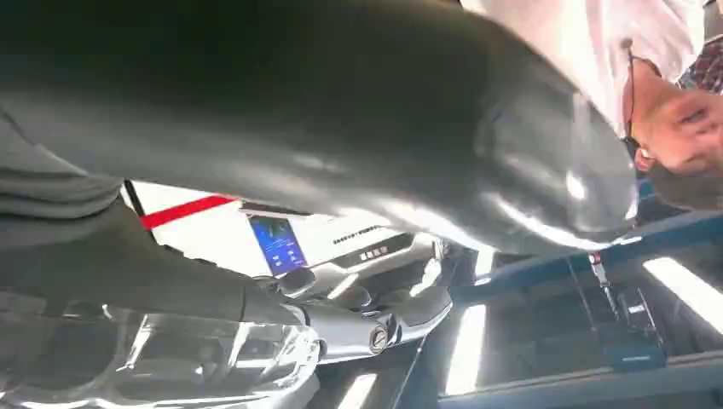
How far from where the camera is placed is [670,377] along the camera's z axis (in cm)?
174.7

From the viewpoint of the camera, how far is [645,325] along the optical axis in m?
1.78

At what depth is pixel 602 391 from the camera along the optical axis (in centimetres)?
189.7

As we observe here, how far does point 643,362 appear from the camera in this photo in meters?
1.78

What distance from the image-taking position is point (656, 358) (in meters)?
1.74

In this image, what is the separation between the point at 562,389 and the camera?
6.590ft
